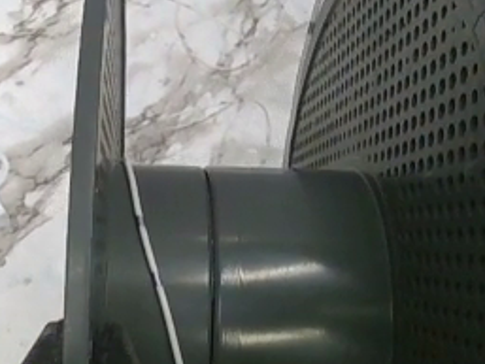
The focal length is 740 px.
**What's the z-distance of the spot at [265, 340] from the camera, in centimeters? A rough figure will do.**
Estimated at 16 cm.

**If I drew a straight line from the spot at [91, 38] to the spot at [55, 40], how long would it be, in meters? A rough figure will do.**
roughly 0.46 m

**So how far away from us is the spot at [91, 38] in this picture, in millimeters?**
114 mm from the camera.

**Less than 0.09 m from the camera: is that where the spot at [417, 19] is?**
Nope

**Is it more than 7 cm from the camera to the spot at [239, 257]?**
Yep

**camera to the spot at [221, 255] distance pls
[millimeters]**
162 mm from the camera.

